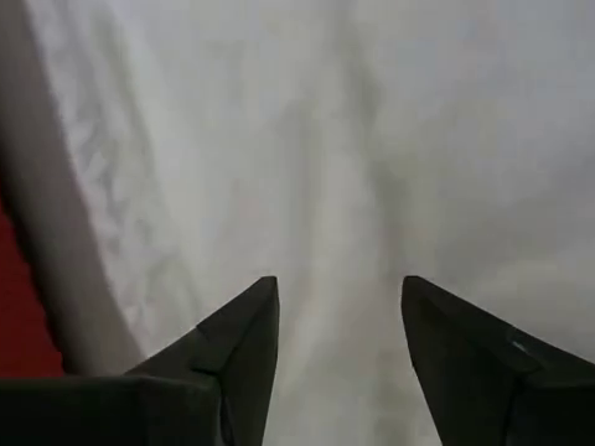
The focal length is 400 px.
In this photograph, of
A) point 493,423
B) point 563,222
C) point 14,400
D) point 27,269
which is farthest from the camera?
point 27,269

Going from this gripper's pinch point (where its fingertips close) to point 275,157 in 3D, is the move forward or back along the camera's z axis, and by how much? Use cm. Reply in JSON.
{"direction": "forward", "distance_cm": 4.8}

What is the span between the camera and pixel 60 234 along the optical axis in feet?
0.95

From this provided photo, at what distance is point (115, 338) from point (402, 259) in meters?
0.23

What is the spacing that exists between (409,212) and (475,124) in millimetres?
34

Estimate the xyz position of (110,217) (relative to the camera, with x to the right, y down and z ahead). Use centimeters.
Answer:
(-11.8, -0.4, 25.4)

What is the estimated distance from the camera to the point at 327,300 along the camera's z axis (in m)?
0.15

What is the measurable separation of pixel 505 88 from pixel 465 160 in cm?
2.3

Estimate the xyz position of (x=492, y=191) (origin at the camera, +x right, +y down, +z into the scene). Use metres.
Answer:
(0.061, -0.010, 0.124)

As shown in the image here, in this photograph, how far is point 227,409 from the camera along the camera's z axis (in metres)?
0.06

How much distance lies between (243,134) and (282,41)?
38 millimetres

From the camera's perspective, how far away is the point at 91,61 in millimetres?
232

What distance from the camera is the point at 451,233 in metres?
0.13

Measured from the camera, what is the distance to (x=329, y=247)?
15.1 cm

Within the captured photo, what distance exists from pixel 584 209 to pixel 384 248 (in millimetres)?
59

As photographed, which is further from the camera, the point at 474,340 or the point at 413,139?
the point at 413,139

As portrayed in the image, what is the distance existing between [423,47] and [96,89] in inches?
7.58

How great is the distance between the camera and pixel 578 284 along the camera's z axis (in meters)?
0.12

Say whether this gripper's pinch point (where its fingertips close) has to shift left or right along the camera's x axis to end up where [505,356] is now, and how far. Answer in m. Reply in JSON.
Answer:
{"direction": "right", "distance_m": 0.021}

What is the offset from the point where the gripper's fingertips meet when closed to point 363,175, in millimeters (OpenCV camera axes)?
(11, -36, 28)

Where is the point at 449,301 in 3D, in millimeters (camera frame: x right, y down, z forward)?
(33, 17, 86)

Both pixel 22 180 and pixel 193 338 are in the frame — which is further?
pixel 22 180

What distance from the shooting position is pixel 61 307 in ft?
1.01

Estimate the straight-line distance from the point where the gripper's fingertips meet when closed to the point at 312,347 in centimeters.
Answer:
5.8

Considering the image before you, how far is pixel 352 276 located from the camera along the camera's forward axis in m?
0.15

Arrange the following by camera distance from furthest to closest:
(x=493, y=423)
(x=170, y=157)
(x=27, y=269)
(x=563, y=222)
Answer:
(x=27, y=269) → (x=170, y=157) → (x=563, y=222) → (x=493, y=423)

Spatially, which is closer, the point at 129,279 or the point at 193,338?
the point at 193,338
